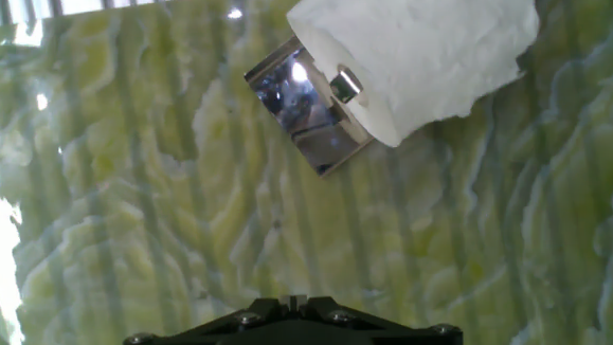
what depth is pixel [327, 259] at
From the lens, pixel [327, 259] is about 38.5 centimeters away.
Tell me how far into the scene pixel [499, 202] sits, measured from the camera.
From the lens, pixel [499, 202] is about 38.8 centimeters away.
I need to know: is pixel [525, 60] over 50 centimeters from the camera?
No
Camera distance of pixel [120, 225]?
From the lens, pixel [120, 225] is about 37.8 centimeters away.
